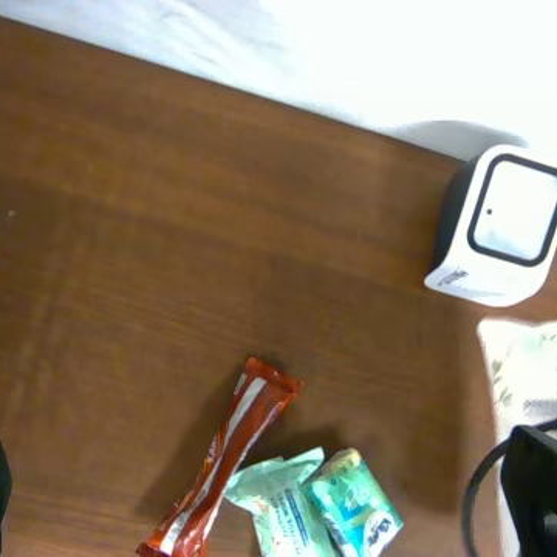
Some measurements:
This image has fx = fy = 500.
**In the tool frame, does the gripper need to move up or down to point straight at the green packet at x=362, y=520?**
Down.

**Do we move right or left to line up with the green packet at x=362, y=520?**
Right.

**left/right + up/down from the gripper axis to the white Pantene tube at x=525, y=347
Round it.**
Right by 24 centimetres, then down by 18 centimetres.

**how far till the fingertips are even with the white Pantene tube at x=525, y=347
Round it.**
Around 31 centimetres.

